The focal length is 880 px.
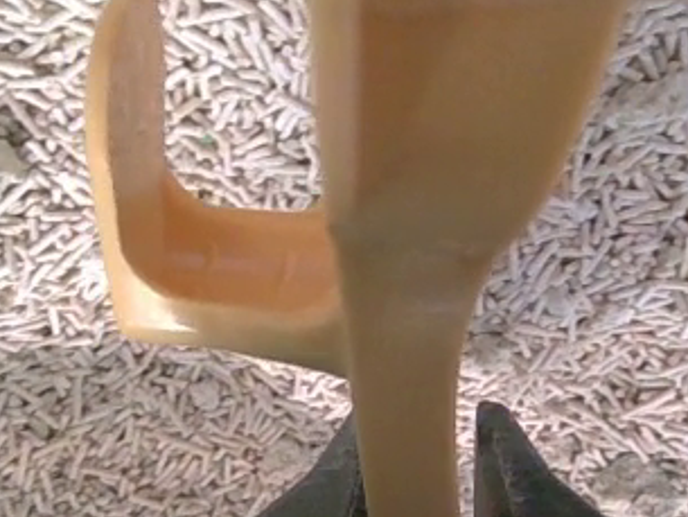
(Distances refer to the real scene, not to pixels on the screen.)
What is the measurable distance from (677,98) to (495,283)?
41 millimetres

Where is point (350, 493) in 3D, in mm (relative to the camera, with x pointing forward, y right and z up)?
(105, 1, -28)

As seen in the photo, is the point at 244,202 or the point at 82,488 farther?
the point at 82,488

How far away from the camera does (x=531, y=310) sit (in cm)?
14.9

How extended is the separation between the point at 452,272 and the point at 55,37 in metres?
0.072

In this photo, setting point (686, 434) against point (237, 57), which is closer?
point (237, 57)

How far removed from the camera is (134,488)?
16.9 cm

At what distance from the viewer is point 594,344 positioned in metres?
0.154

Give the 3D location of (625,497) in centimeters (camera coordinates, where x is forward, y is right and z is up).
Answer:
(17.5, 5.8, -5.0)

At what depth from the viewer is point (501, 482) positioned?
0.355 ft

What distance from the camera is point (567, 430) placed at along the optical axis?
167 mm

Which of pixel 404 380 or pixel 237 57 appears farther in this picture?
pixel 237 57

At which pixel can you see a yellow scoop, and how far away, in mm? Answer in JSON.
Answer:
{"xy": [416, 339], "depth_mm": 86}

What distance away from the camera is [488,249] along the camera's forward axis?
8.0 centimetres

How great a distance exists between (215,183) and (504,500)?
0.211ft

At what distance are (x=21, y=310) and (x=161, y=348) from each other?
0.023 meters

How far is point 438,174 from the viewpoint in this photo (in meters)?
0.078

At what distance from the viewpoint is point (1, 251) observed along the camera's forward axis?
0.465 feet
